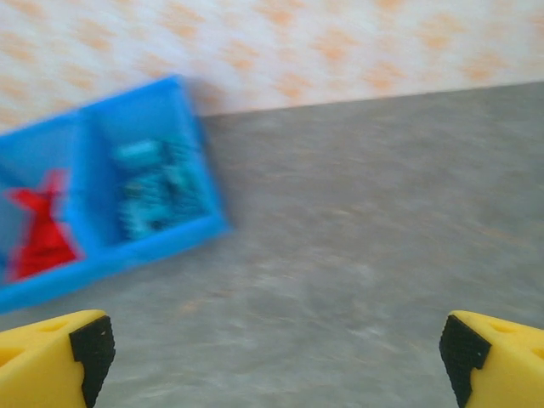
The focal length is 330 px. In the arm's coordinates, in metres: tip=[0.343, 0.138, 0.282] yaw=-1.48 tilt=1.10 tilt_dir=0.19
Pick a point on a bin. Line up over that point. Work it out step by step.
Bin: at (161, 242)
Going straight down, the gripper lands: below the image
Error right in the image ≈ -0.175 m
Error up in the image ≈ 0.164 m
Image right, in the arm's axes = (cos(yaw), sin(yaw)) = (cos(-1.48), sin(-1.48)) = (0.091, -0.996)
Image up, in the arm's axes = (-sin(yaw), cos(yaw)) = (0.996, 0.091)
Move = error right * image right + error up * image up = -0.175 * (0.091, -0.996) + 0.164 * (0.996, 0.091) = (0.147, 0.189) m
New position = tip + move = (0.343, 0.138) + (0.147, 0.189) = (0.490, 0.327) m
Distance to move = sqrt(0.147^2 + 0.189^2) = 0.239 m
Lined up before the move (within 0.02 m)? 0.239 >= 0.02, so no
